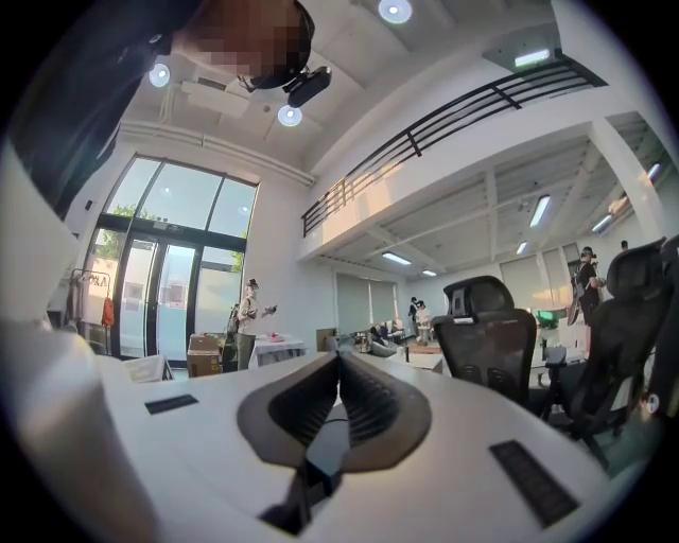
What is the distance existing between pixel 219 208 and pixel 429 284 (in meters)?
6.876

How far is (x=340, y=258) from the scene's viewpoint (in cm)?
454.7

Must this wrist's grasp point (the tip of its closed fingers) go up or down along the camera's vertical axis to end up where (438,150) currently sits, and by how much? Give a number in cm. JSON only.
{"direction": "up", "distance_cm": 149.7}

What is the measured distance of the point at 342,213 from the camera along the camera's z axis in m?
2.687

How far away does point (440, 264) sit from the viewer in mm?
5109

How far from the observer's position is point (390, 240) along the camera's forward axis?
3.105m

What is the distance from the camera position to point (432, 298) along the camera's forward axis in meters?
5.373

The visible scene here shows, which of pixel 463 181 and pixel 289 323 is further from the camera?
pixel 289 323

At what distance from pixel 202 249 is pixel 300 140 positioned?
3.980 m

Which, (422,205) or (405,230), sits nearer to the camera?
(422,205)

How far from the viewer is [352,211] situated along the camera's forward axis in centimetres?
249.1

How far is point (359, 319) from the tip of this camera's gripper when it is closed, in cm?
514.8

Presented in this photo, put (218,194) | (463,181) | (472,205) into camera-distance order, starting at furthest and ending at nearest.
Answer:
(218,194), (472,205), (463,181)

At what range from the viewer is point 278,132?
3.441 m

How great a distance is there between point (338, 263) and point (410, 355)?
131.96 inches

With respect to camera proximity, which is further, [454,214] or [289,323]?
[289,323]

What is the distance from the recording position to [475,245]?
12.109 ft

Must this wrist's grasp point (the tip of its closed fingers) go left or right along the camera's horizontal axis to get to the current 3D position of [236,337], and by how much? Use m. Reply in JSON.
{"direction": "left", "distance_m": 1.663}

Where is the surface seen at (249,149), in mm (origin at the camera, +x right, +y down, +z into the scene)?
(-2435, -3272, 3253)

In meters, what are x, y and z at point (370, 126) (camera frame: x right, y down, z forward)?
(0.644, -3.229, 2.776)

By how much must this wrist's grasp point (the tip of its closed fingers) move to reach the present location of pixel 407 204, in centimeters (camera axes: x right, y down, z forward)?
(88.2, -95.4, 181.9)

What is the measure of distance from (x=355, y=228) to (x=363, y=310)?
132.59 inches

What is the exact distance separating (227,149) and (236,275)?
3.093 m

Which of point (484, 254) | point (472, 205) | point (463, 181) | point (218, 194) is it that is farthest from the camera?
point (484, 254)

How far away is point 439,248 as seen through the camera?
3.958 metres

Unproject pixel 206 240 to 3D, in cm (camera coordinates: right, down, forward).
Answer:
(-282.4, -66.9, 270.6)

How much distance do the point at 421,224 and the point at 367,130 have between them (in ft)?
7.965
